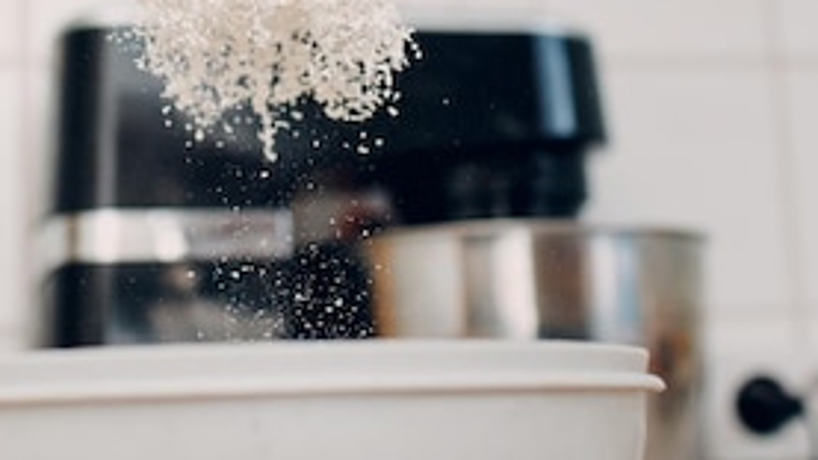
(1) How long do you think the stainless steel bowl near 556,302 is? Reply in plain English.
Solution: Best guess, 0.21 m.
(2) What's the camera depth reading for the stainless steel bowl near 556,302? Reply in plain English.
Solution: Roughly 1.55 m.
